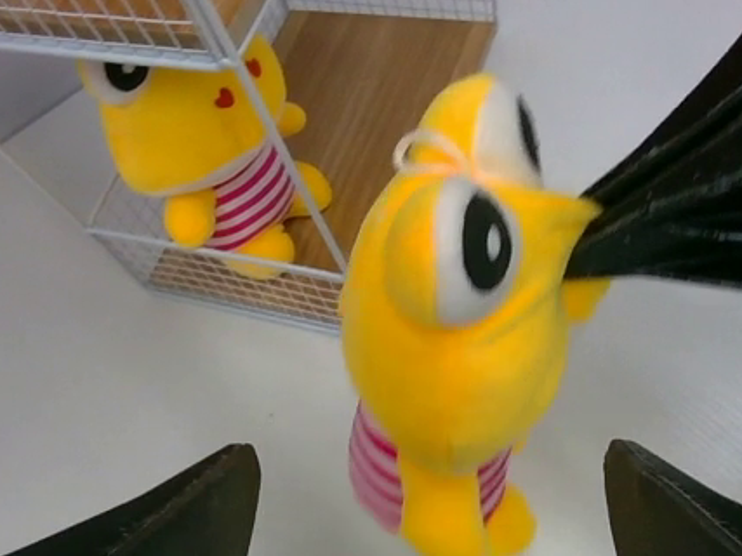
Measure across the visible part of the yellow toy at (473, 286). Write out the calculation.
Real span ≈ 14.5 cm
Edge pixels: (401, 534), (526, 107)
Span in pixels = √((526 − 401)² + (534 − 107)²) = 445 px
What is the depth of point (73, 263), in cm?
54.3
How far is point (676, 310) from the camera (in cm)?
43.6
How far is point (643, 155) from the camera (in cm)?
19.2
